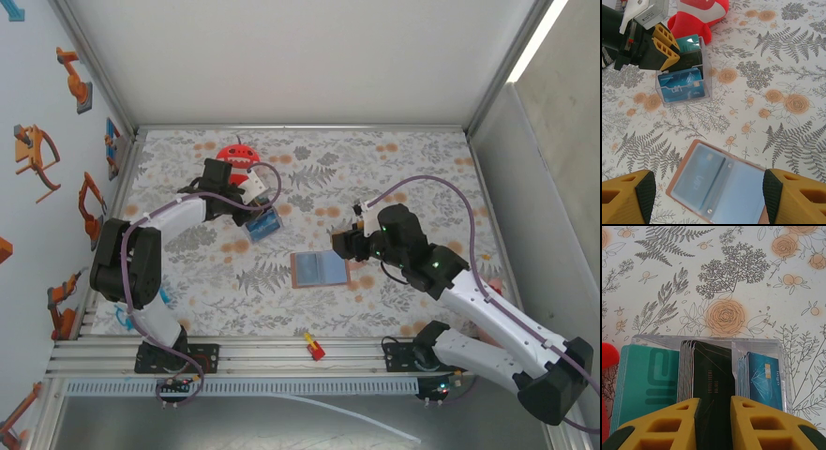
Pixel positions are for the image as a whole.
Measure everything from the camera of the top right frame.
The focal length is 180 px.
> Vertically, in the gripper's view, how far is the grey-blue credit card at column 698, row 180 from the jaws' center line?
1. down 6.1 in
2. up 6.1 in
1
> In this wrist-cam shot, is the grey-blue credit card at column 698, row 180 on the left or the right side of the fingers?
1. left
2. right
1
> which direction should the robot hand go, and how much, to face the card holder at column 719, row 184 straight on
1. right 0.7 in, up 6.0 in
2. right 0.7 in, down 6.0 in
2
